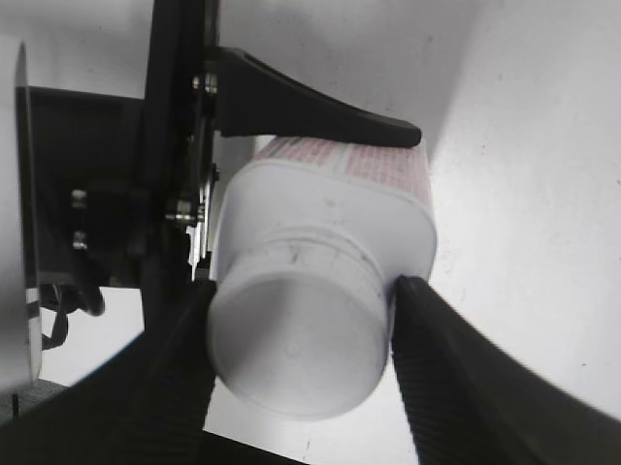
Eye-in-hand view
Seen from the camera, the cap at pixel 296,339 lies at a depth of 95 millimetres.
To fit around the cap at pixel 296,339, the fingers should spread 37 millimetres.
